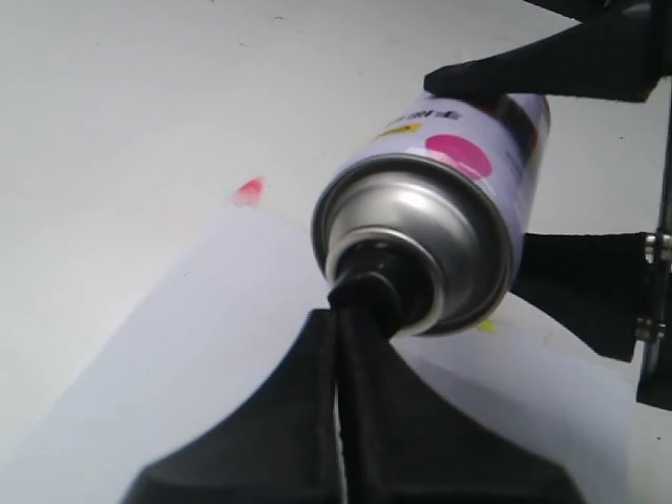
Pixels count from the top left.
Operator: Identify whichever of the small black nozzle at (380, 281) and the pink stain at (249, 189) lies farther from the camera.
Robot: The pink stain.
Operator: Tell me whether the surface at (378, 70) is closer to the camera than the surface at (547, 279). True or false?
Robot: False.
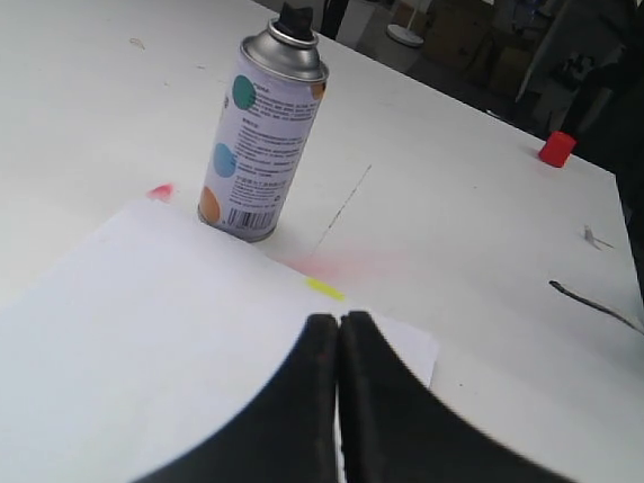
Operator: Identify whichever of the can at (259, 140) and the surface at (39, 438) lies farther from the camera.
Robot: The can at (259, 140).
Operator: Tell me whether the surface at (78, 264) is closer to the camera than the barcode at (243, 218). True or false?
Robot: True.
